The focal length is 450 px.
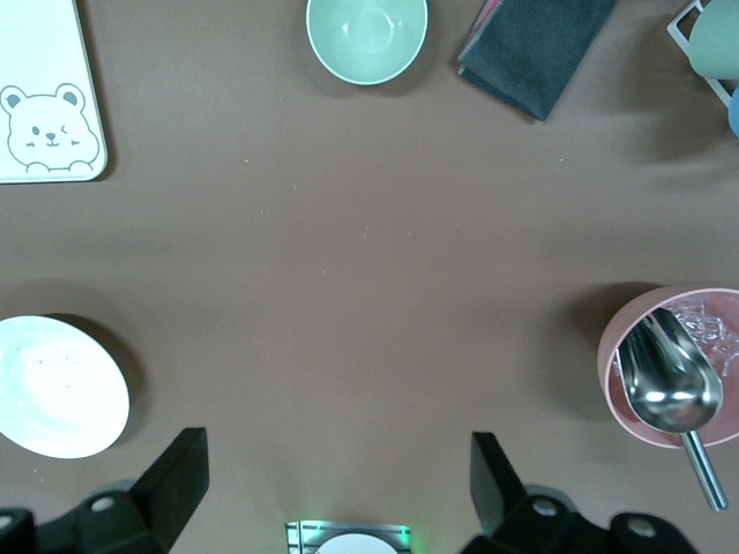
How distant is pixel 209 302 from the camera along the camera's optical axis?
601 mm

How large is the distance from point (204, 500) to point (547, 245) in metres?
0.64

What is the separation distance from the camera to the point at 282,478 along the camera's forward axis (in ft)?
2.24

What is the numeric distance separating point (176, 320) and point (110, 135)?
248 millimetres

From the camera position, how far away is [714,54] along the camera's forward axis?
16.00 inches

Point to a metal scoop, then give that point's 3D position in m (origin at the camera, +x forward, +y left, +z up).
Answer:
(665, 375), at (0.518, -0.343, -0.114)

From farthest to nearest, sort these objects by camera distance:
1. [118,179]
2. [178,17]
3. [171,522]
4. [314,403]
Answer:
[314,403] → [118,179] → [178,17] → [171,522]

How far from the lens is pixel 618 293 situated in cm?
56.4

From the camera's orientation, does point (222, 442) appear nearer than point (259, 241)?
No

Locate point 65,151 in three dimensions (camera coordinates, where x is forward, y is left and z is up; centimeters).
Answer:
(54.6, 37.9, 15.7)

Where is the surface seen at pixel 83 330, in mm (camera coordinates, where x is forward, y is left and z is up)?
(625, 407, -73)

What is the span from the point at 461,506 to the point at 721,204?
53.9 centimetres

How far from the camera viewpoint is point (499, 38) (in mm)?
464

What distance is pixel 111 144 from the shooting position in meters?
0.54

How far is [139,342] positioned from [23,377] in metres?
0.19

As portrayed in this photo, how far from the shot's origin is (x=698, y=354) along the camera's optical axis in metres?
0.52

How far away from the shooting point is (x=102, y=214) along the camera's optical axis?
1.875 ft

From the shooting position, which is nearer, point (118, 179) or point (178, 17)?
point (178, 17)
